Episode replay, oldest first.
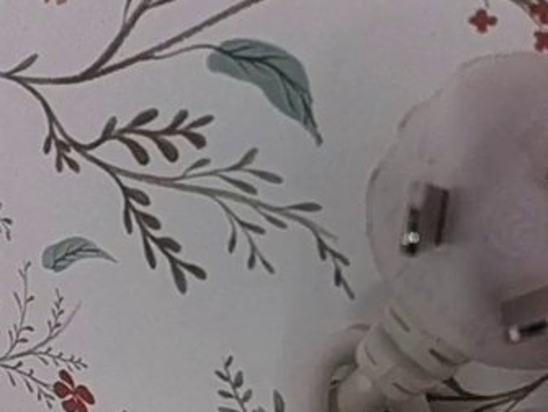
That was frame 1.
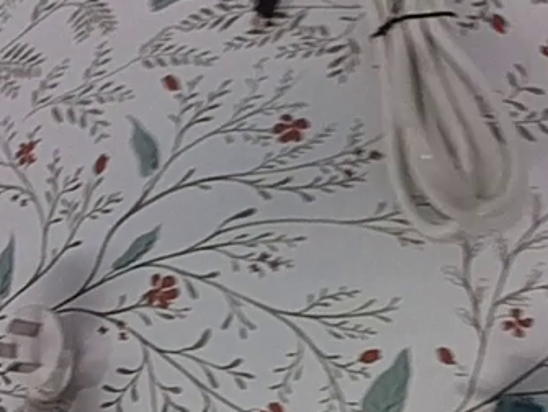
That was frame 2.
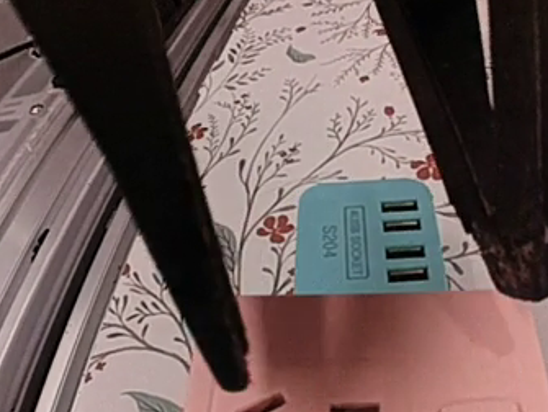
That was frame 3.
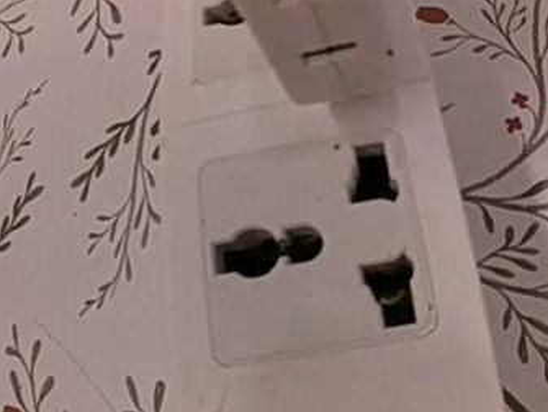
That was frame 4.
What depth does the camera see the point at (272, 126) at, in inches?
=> 3.7 inches.
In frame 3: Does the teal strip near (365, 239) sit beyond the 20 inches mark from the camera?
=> No.
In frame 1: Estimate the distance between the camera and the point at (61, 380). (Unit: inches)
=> 5.4 inches.
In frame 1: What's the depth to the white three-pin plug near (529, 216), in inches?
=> 2.3 inches.
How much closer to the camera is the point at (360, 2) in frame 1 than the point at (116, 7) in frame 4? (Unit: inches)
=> 3.0 inches.
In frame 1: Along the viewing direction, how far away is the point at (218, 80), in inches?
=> 4.1 inches.
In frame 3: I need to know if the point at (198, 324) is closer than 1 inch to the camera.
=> No.
